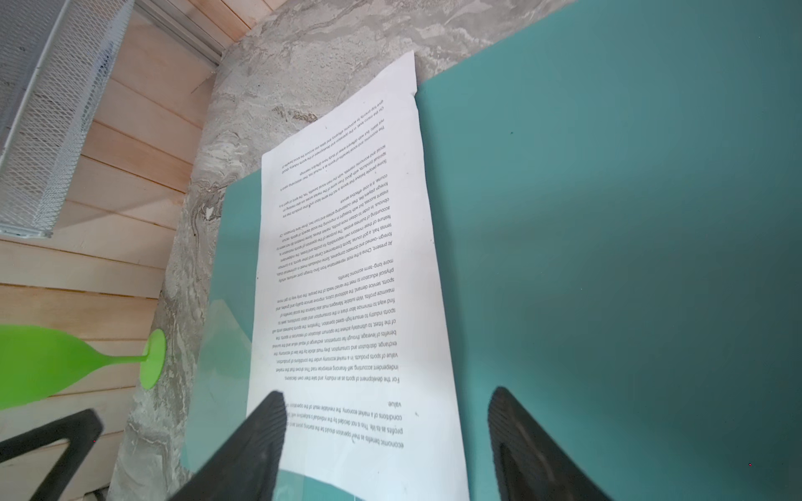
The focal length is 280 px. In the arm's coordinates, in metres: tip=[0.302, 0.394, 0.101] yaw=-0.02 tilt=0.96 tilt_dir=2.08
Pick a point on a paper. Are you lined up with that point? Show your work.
Paper: at (352, 338)
Where the gripper would land, going straight down: (465, 379)
Error right in the picture: about -0.084 m
Error up in the picture: about 0.023 m
Picture right, in the arm's axes = (cos(yaw), sin(yaw)) = (cos(-0.02), sin(-0.02)) = (1.000, -0.020)
Picture up, in the arm's axes = (-sin(yaw), cos(yaw)) = (0.020, 1.000)
Move = error right * picture right + error up * picture up = -0.084 * (1.000, -0.020) + 0.023 * (0.020, 1.000) = (-0.084, 0.025) m
Target = tip + move = (0.302, 0.394) + (-0.084, 0.025) = (0.218, 0.419) m
Distance to move = sqrt((-0.084)^2 + 0.025^2) = 0.088 m
Lined up (within 0.02 m)? 0.088 >= 0.02, so no
